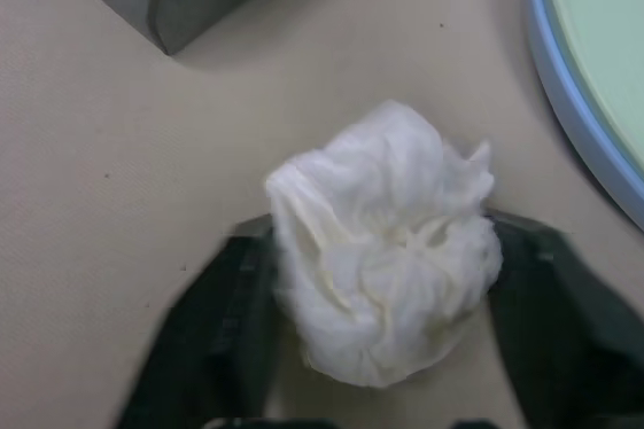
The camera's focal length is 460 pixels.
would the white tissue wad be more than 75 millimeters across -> no
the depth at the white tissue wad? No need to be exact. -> From the viewpoint of this photo, the white tissue wad is 83 millimeters away.
